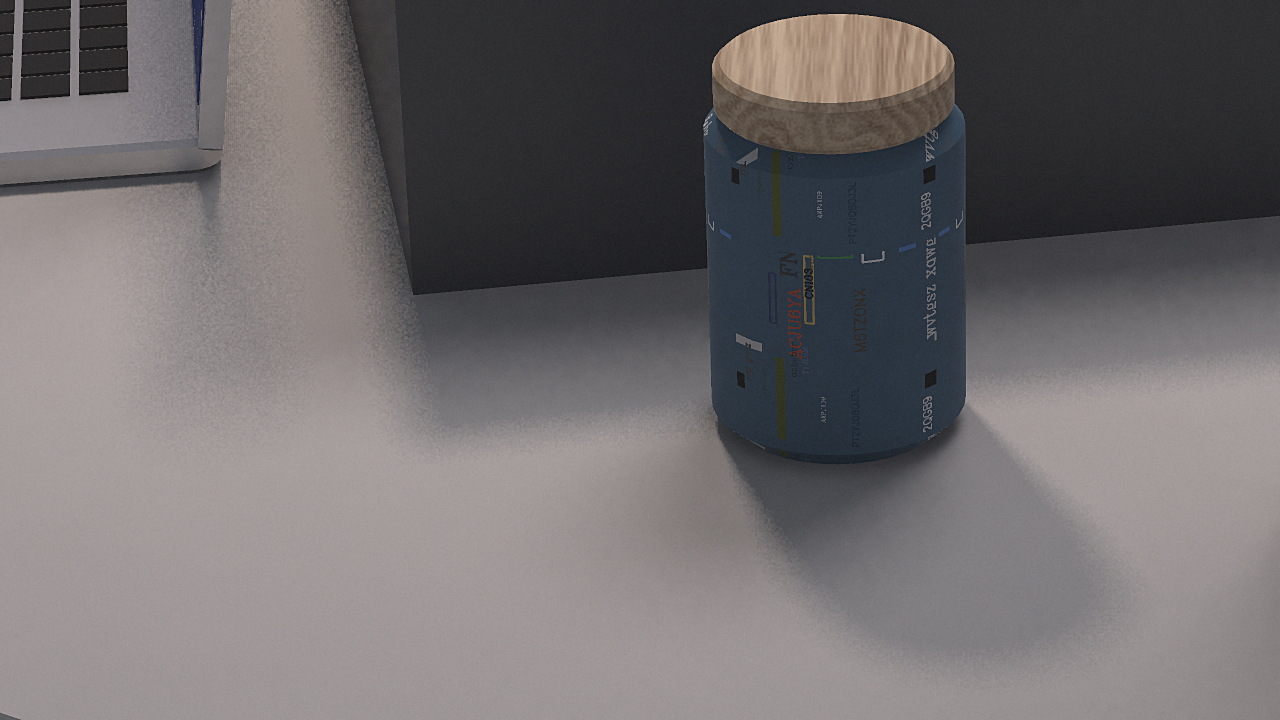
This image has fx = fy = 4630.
<question>Tell me the distance from the camera to the jar at pixel 836,238.
[A] 67 centimeters [B] 125 centimeters</question>
<answer>B</answer>
<question>Tell me the distance from the camera to the spot at pixel 297,221.
[A] 1437 centimeters [B] 144 centimeters [C] 668 centimeters [D] 310 centimeters</question>
<answer>B</answer>
<question>Tell me the distance from the camera to the spot at pixel 153,106.
[A] 149 centimeters [B] 259 centimeters</question>
<answer>A</answer>
<question>Tell me the distance from the camera to the spot at pixel 1232,362.
[A] 192 centimeters [B] 276 centimeters [C] 133 centimeters</question>
<answer>C</answer>
